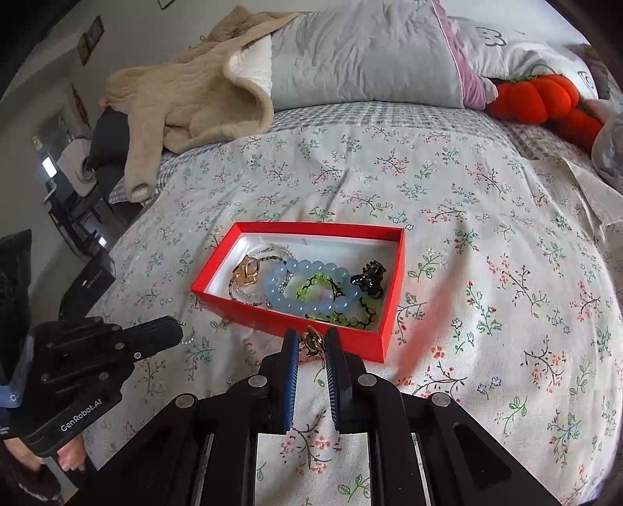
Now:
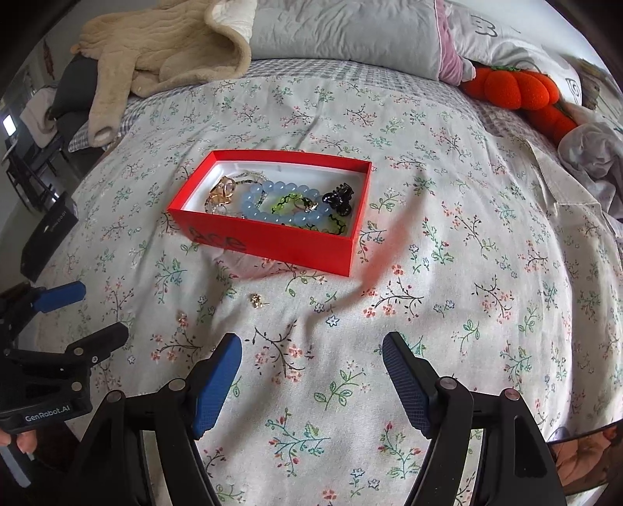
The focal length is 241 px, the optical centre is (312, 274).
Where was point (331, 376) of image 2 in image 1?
[358, 469]
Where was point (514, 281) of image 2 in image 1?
[567, 337]
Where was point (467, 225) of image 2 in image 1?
[515, 280]
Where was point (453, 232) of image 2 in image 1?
[500, 293]
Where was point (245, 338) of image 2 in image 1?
hidden
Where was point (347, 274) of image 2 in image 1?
[381, 361]
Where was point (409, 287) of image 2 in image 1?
[451, 369]
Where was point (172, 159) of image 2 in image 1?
[202, 225]
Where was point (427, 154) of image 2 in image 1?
[466, 197]
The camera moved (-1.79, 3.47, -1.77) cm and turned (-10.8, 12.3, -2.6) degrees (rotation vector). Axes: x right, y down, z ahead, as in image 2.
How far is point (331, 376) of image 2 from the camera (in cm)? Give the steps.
In image 1: (358, 469)
Lens distortion: too large to triangulate
Estimated depth ≈ 17.1 cm
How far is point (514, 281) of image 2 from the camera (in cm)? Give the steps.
In image 1: (567, 337)
Lens distortion: too large to triangulate
Estimated depth ≈ 19.8 cm
